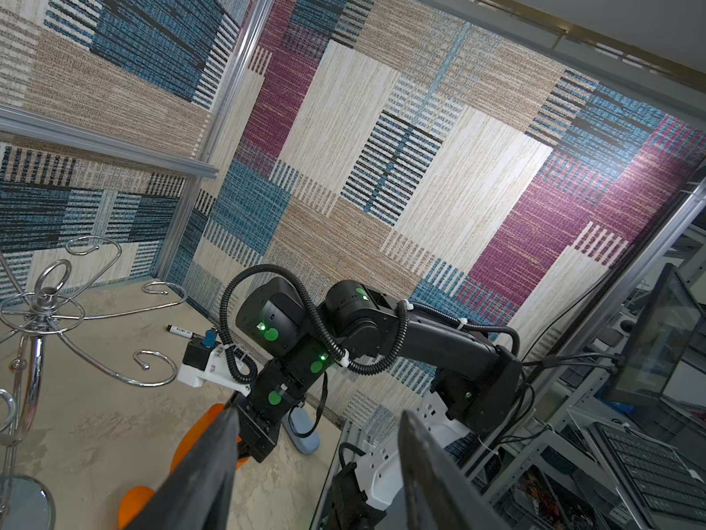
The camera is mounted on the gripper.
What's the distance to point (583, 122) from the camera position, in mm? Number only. 654
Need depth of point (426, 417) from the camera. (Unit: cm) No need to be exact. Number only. 49
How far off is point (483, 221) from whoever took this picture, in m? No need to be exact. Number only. 0.72
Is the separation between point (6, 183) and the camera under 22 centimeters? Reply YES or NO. NO
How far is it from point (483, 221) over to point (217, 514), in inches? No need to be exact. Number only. 29
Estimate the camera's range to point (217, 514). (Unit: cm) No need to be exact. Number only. 6
